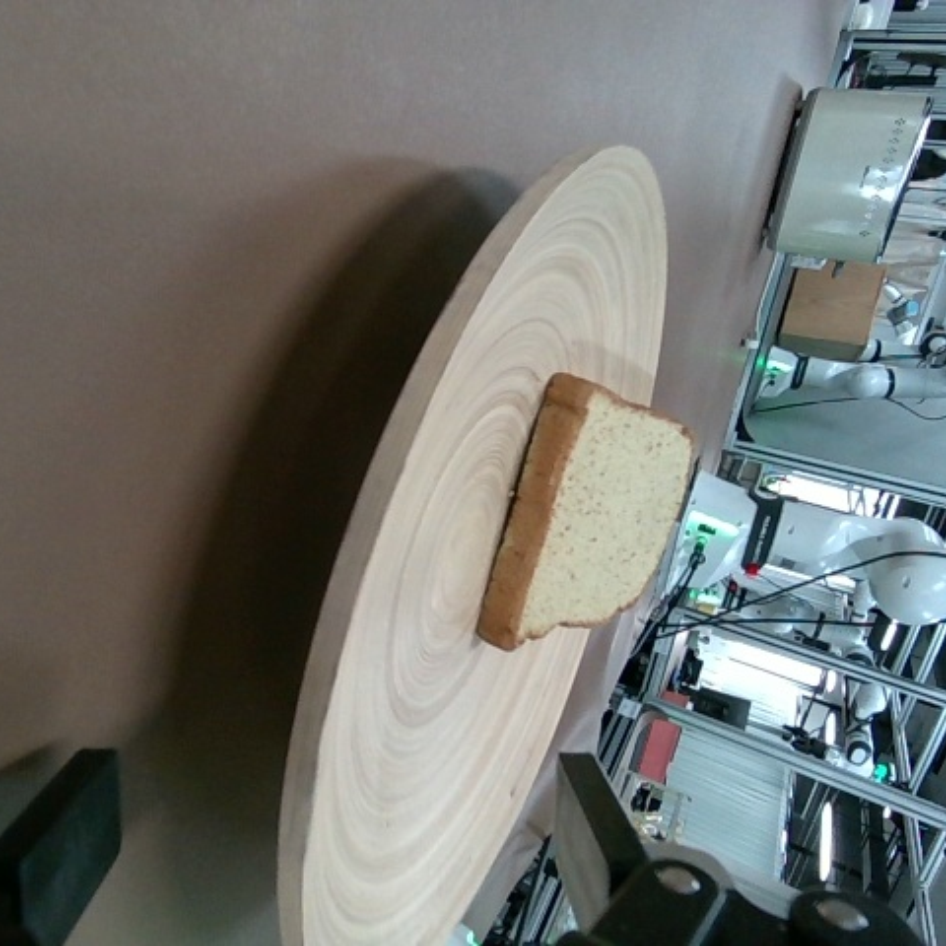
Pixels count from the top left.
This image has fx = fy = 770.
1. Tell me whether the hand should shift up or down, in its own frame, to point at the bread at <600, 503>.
Go up.
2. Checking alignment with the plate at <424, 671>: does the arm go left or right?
My answer: right.
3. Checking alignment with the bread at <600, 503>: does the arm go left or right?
My answer: right.
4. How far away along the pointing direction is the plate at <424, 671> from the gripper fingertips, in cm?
The plate at <424, 671>: 10.6 centimetres.
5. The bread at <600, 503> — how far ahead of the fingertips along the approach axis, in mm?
160 millimetres from the fingertips.
